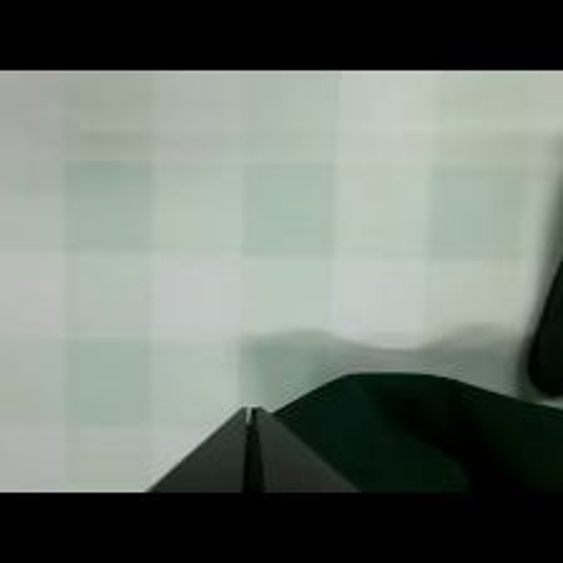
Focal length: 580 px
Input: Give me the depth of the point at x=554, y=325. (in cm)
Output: 25.6 cm.
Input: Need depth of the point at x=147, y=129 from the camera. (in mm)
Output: 259 mm.
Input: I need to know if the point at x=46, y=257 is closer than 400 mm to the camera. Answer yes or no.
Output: Yes.
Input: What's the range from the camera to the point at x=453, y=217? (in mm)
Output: 256 mm.
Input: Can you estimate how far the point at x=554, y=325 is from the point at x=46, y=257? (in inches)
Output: 9.1 in.
